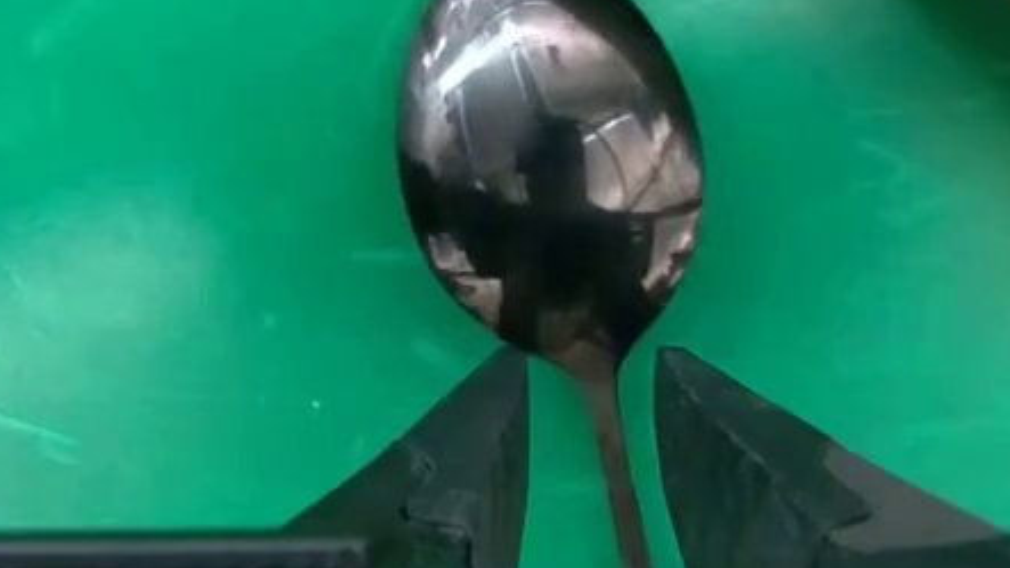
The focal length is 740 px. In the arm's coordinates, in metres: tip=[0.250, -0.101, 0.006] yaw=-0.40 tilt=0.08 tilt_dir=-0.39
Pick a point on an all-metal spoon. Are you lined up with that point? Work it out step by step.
All-metal spoon: pixel (550, 140)
Where the gripper would land: (594, 377)
Offset right in the picture ≈ -0.008 m
Offset up in the picture ≈ 0.036 m
Picture right, in the arm's axes = (cos(yaw), sin(yaw)) = (cos(-0.40), sin(-0.40)) = (0.921, -0.389)
Picture up, in the arm's axes = (-sin(yaw), cos(yaw)) = (0.389, 0.921)
Move = offset right × picture right + offset up × picture up = -0.008 × (0.921, -0.389) + 0.036 × (0.389, 0.921) = (0.007, 0.036) m
New position = tip + move = (0.250, -0.101) + (0.007, 0.036) = (0.257, -0.065) m
Length of the move = √(0.007² + 0.036²) = 0.037 m
Lined up (within 0.02 m)? 0.037 ≥ 0.02, so no
